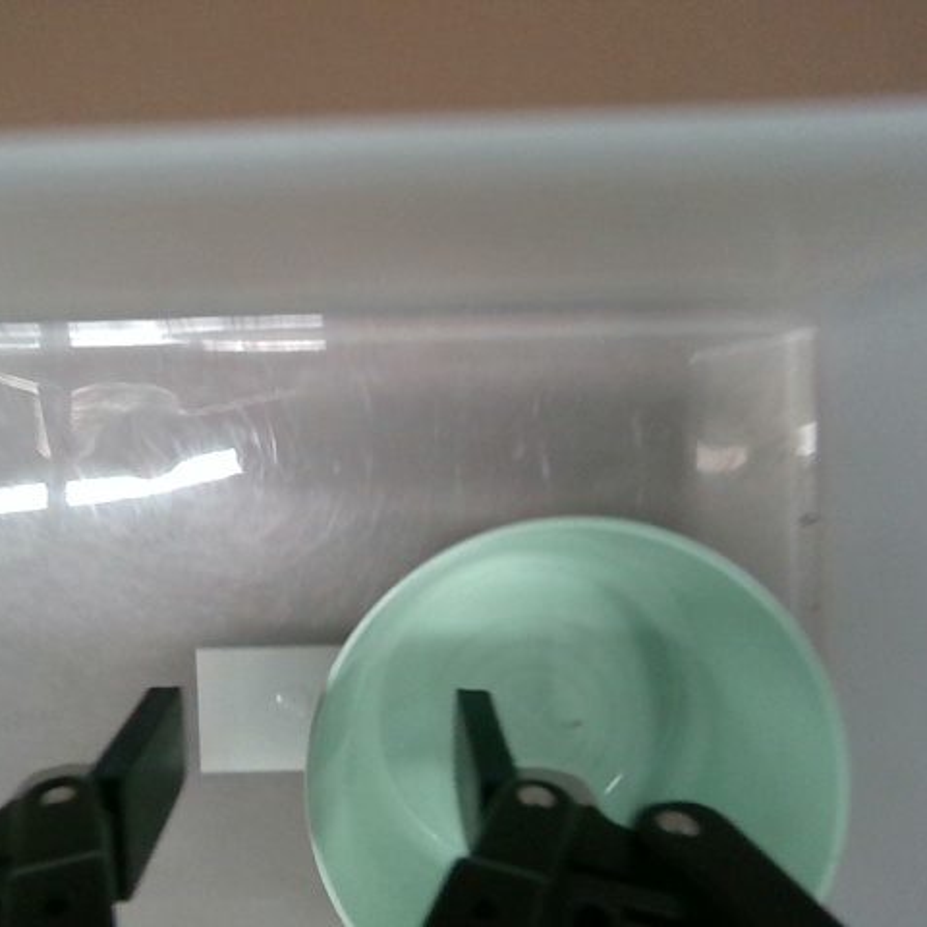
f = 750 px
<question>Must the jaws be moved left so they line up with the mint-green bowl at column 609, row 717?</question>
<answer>No</answer>
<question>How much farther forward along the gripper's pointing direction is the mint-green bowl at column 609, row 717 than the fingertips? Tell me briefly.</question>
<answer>Looks like 0.045 metres.</answer>
